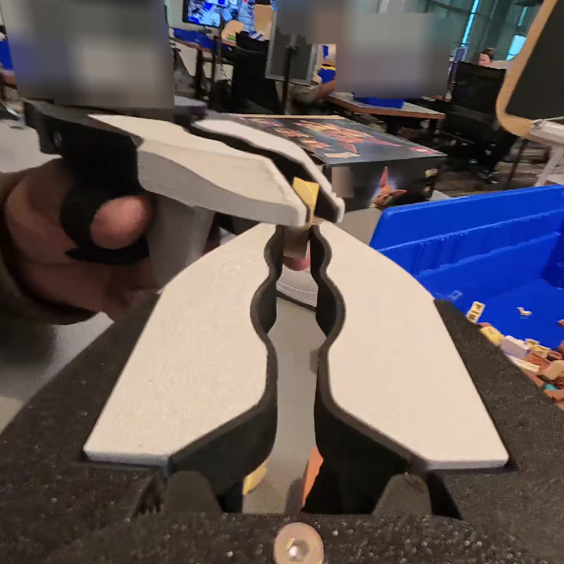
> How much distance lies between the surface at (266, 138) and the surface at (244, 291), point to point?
About 3.7 inches.
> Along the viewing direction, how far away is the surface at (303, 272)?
About 16.5 inches.
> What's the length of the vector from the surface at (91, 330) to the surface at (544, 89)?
About 22.5 inches.
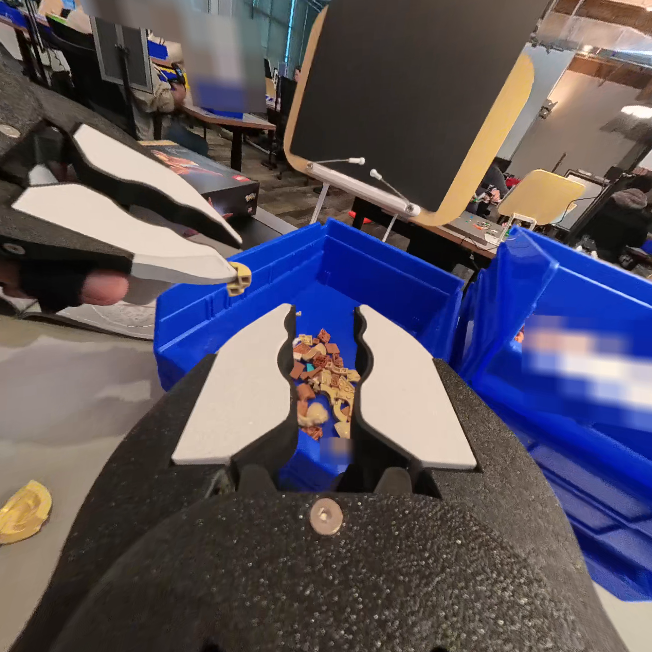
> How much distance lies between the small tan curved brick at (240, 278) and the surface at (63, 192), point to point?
About 3.3 inches.
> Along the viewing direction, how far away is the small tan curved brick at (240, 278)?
About 6.7 inches.
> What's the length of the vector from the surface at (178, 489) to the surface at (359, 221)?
About 85.8 inches.
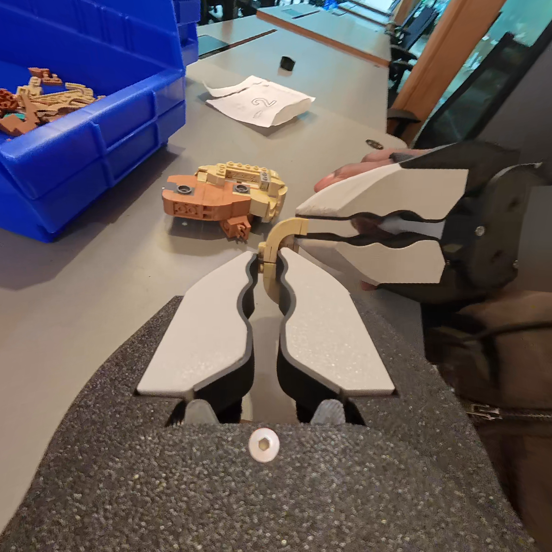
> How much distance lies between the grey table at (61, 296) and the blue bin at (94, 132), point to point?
About 4.4 inches.
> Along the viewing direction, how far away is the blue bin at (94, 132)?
About 6.5 inches.
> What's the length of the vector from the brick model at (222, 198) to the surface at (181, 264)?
About 2.6 inches.
